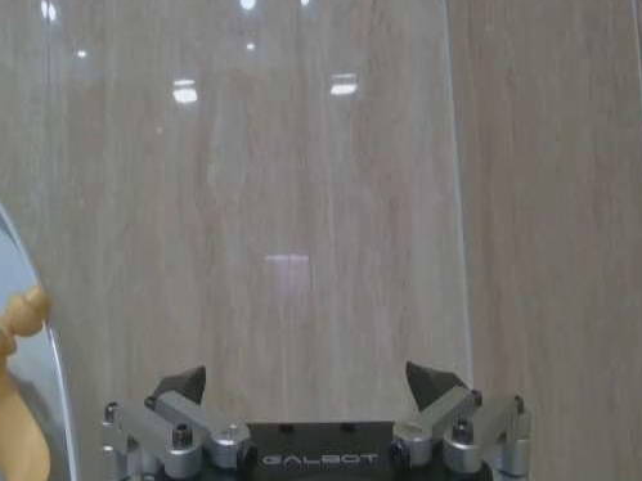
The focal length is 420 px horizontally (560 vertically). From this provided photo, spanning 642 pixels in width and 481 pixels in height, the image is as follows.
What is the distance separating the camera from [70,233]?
23.30 inches

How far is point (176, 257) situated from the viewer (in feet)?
1.99

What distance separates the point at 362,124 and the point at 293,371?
0.30 m

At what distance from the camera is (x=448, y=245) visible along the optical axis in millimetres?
646

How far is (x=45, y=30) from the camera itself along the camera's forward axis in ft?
2.01

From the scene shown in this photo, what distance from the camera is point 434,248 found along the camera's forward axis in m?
0.64

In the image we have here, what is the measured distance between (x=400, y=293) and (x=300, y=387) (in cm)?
18.4

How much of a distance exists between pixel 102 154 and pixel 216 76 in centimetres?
19.5

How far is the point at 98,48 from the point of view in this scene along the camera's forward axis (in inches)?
24.29

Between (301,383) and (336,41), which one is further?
(336,41)

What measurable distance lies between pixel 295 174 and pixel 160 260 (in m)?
0.23

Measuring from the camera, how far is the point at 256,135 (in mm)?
632

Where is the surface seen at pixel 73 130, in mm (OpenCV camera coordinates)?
(-375, -125, 602)

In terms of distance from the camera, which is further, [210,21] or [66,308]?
[210,21]

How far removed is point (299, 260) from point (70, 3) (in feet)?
1.53

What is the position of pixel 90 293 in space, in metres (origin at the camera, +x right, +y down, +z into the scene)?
(-0.342, 0.059, 0.588)

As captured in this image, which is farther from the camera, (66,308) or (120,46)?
(120,46)

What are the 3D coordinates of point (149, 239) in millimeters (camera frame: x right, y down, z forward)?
(-257, -1, 604)

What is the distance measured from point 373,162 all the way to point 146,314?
1.258ft

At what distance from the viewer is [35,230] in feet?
1.89

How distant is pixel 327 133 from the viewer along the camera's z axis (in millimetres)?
643
